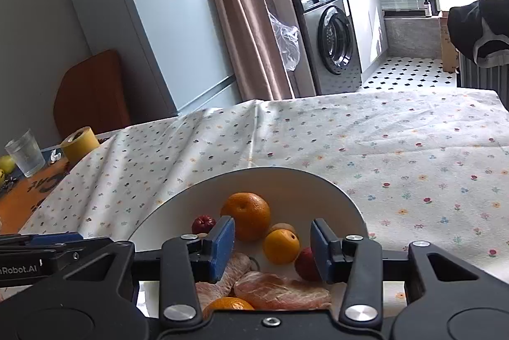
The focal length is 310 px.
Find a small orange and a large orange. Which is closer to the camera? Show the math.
Small orange: pixel (281, 246), depth ~ 22.3 cm
Large orange: pixel (246, 215), depth ~ 24.7 cm
Comparison: 22.3 < 24.7
Closer to the camera: small orange
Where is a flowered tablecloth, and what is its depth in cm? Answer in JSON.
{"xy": [428, 158], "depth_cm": 29.2}
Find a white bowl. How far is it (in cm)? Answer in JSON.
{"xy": [329, 191], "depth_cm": 24.4}
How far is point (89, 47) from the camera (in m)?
1.21
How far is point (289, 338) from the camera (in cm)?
5.0
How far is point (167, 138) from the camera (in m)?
0.51
